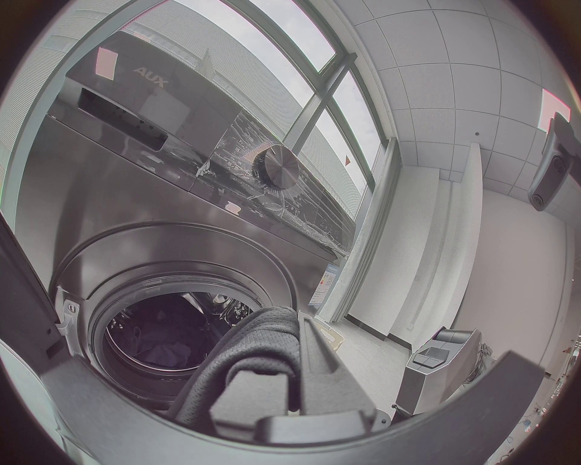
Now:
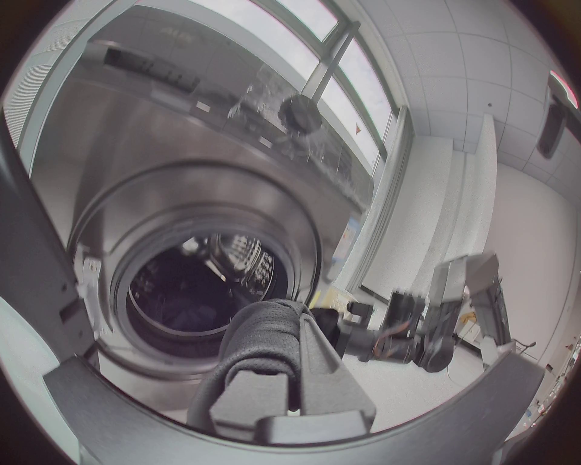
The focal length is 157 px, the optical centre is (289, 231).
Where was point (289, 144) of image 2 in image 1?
[262, 201]
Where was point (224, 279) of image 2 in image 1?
[202, 311]
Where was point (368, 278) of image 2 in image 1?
[354, 308]
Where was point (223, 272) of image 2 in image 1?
[201, 304]
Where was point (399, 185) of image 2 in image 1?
[385, 214]
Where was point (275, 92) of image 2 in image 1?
[250, 144]
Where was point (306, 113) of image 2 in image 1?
[280, 168]
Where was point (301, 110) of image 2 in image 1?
[274, 166]
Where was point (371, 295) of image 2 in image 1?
[357, 324]
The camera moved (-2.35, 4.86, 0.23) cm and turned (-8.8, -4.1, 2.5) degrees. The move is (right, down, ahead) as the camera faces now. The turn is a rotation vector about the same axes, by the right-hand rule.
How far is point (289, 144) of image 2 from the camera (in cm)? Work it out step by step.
Same point in image 1: (262, 201)
Lens distortion: too large to triangulate
Depth ≈ 19.2 cm
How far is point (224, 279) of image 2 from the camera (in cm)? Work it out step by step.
Same point in image 1: (202, 311)
Lens distortion: too large to triangulate
Depth ≈ 54.9 cm
